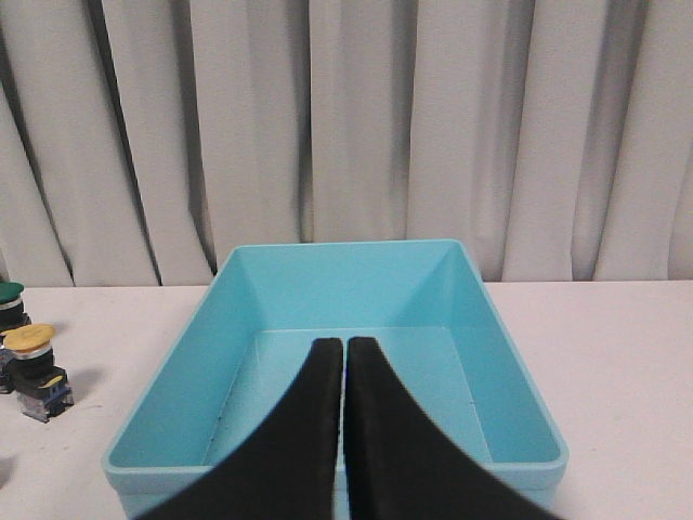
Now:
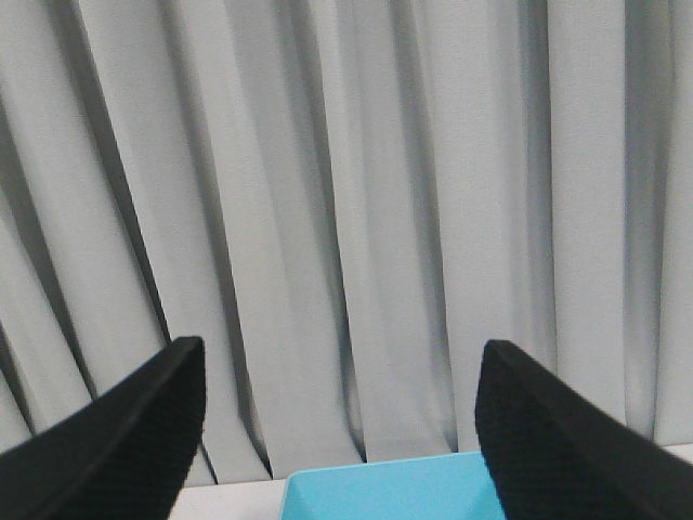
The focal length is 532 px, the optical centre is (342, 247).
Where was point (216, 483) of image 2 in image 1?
[160, 284]
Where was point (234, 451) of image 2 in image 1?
[181, 249]
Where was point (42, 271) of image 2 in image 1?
out of view
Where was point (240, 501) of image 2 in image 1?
[184, 297]
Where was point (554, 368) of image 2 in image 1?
[511, 187]
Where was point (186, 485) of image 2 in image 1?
[129, 283]
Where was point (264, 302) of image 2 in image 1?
[223, 78]
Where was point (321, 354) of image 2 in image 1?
[278, 148]
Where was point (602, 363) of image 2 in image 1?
[558, 178]
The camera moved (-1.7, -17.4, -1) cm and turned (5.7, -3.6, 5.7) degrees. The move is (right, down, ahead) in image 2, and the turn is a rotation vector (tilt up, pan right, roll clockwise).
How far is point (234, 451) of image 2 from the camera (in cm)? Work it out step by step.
Same point in image 1: (181, 249)
Lens distortion: small
Without the rotation = (181, 249) rotated by (-5.7, 3.6, -5.7) degrees = (219, 316)
Disparity in y = 316 - 451 = -135 px
Pixels from centre = 316 - 247 = 69 px
Depth = (focal length * move down - pixels from centre * move ahead) / disparity = (532 * (-17.4) - 69 * (-1)) / (-135) = (-9256.8 - (-69)) / (-135) = -9187.8 / (-135) = 68.1 cm
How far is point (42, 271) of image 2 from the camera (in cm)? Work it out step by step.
Same point in image 1: out of view, so can't triangulate
Estimated depth: about 65.2 cm
